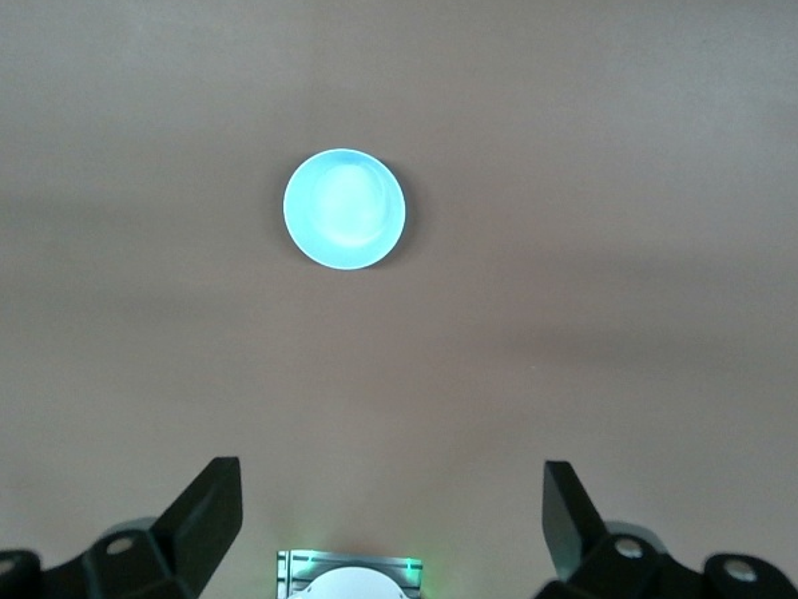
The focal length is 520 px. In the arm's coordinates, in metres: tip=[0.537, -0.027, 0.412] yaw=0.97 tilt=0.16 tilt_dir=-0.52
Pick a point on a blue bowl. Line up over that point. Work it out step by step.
Blue bowl: pixel (344, 209)
Going straight down, the gripper lands at: (411, 233)
Gap right in the image ≈ -0.072 m
Gap up in the image ≈ 0.028 m
Image right, in the arm's axes = (cos(yaw), sin(yaw)) = (cos(0.97), sin(0.97)) = (0.565, 0.825)
Image up, in the arm's axes = (-sin(yaw), cos(yaw)) = (-0.825, 0.565)
Move = gap right × image right + gap up × image up = -0.072 × (0.565, 0.825) + 0.028 × (-0.825, 0.565) = (-0.064, -0.044) m
New position = tip + move = (0.537, -0.027) + (-0.064, -0.044) = (0.473, -0.071) m
Length of the move = √((-0.064)² + (-0.044)²) = 0.078 m
Lined up before the move (within 0.02 m)? 0.078 ≥ 0.02, so no
